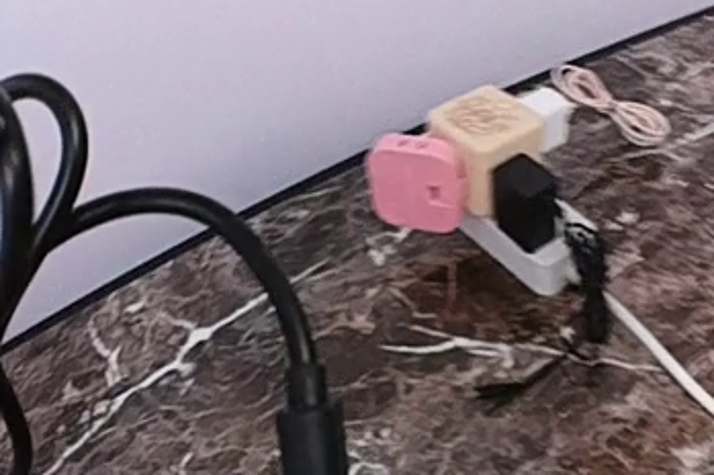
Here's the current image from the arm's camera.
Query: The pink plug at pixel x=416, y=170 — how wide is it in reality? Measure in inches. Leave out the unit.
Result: 2.4
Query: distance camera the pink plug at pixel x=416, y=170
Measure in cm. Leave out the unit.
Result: 41.8
